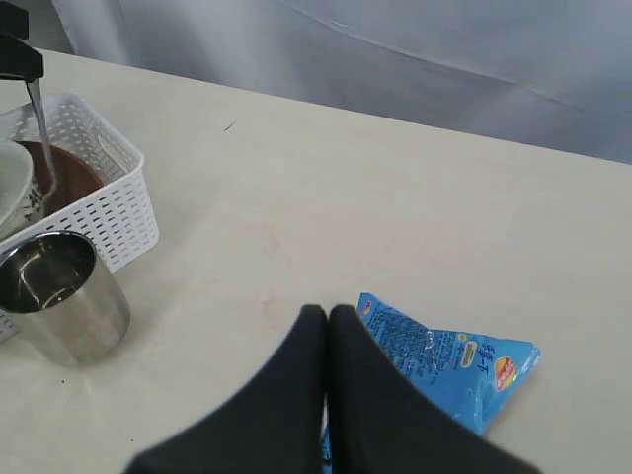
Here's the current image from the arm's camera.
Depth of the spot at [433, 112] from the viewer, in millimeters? 855 millimeters.
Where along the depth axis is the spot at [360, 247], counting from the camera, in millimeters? 420 millimeters.
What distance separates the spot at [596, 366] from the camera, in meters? 0.343 meters.
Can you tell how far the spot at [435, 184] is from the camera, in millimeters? 467 millimeters.
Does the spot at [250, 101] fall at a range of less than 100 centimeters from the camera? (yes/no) Yes.
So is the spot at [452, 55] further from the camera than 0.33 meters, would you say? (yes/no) Yes.
